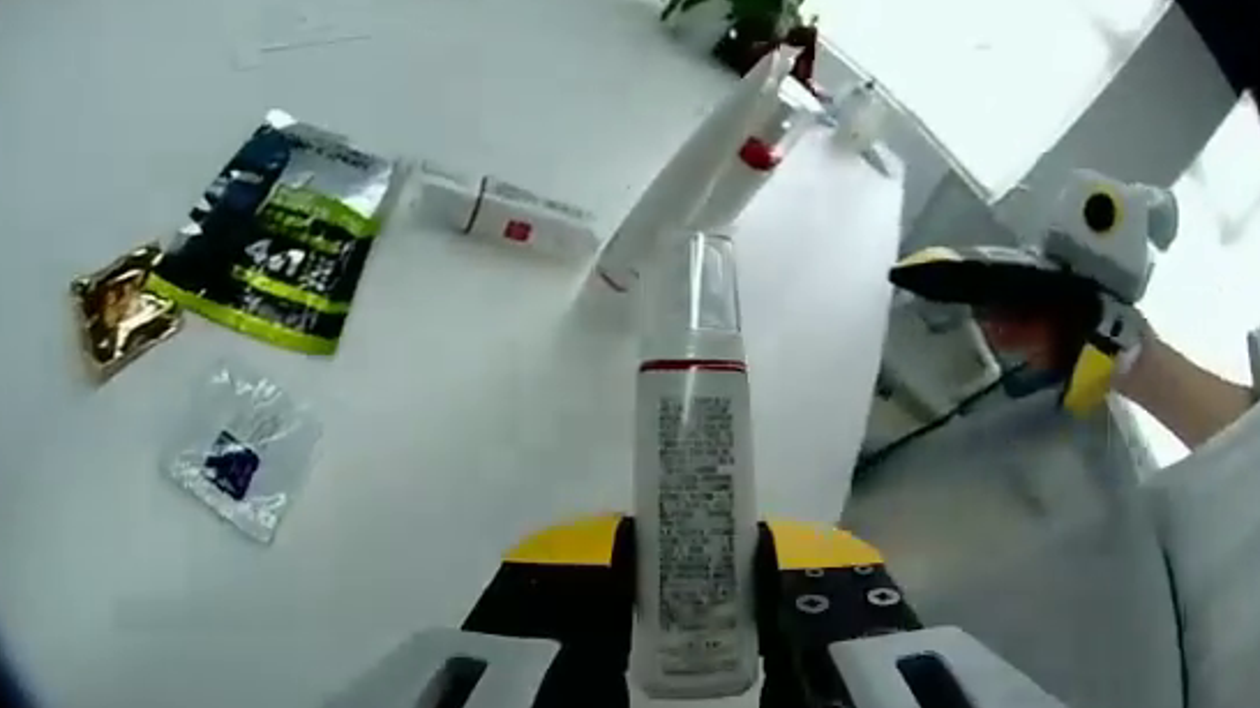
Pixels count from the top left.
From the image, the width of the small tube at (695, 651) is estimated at 26 mm.
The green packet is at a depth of 185 mm.
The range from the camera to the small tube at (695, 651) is 82 mm.
